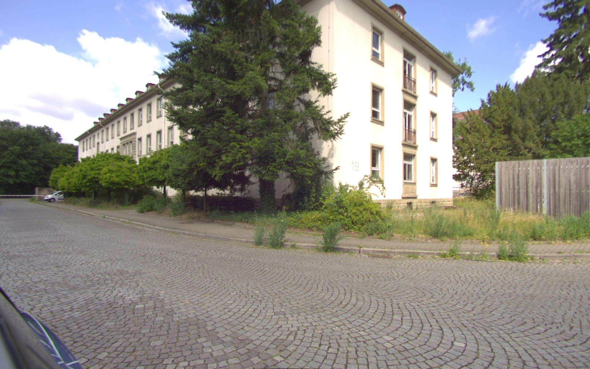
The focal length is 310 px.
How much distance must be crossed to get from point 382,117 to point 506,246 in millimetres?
11227

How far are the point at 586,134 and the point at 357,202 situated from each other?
20.3m

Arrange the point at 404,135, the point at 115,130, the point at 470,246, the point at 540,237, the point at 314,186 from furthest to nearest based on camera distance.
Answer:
the point at 115,130
the point at 404,135
the point at 314,186
the point at 540,237
the point at 470,246

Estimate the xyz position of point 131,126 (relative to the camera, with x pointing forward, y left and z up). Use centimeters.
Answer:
(3889, 2019, 702)

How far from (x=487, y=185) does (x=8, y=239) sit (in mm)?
33698

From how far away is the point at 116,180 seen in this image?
24.9 metres

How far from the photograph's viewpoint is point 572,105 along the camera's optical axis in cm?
2562

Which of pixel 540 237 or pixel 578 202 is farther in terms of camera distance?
pixel 578 202

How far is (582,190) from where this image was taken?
11.1m

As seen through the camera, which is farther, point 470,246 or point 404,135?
point 404,135

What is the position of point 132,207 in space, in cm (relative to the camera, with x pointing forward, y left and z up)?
(2650, 1363, -200)

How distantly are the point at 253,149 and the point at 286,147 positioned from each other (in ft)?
7.05

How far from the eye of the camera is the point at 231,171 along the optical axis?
39.2ft

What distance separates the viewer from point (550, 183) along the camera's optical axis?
11.8 meters

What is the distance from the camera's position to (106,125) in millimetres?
47132

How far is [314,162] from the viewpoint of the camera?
13724 millimetres

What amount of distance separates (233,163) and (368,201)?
5218mm

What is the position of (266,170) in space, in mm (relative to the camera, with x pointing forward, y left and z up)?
(11832, 913, 484)

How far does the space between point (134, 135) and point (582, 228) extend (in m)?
39.9

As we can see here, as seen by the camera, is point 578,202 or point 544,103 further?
point 544,103

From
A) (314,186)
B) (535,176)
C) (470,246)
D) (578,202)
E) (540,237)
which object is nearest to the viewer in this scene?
(470,246)

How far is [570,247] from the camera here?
28.2ft

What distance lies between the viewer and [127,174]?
25.7 meters
